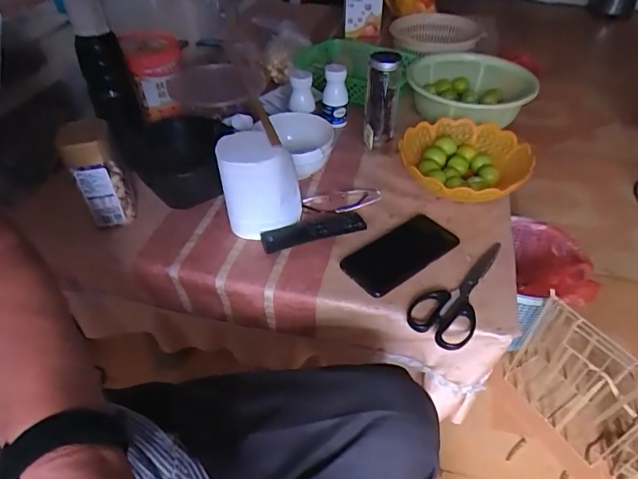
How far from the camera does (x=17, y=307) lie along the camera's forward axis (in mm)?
312

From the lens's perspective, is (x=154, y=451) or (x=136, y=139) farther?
(x=136, y=139)

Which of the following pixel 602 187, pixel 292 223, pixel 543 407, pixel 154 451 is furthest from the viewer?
pixel 602 187

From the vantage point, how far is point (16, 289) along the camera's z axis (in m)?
0.323

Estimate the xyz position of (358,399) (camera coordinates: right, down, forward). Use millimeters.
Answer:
(35, 141, 391)

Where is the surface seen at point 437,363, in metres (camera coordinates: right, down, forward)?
(0.152, 0.160, 0.572)

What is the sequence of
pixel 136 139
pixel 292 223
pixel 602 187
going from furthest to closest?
pixel 602 187, pixel 136 139, pixel 292 223

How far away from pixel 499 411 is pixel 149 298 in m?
0.687

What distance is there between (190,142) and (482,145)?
485 millimetres

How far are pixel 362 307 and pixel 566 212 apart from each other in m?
1.097

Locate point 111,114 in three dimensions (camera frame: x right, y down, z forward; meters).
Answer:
(-0.328, -0.197, 0.702)

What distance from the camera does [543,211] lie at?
54.79 inches

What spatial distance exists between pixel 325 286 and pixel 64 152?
0.370m

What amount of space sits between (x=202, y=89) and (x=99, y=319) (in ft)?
1.436

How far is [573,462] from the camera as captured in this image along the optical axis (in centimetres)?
81.5

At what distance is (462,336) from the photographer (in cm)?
52.0

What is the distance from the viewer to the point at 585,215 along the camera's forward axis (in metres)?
1.348

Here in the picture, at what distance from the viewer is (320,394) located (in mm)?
392

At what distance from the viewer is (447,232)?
2.065 feet

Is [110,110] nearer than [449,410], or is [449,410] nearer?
[449,410]

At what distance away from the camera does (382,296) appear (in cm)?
54.9

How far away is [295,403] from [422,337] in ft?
0.706

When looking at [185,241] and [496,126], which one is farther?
[496,126]
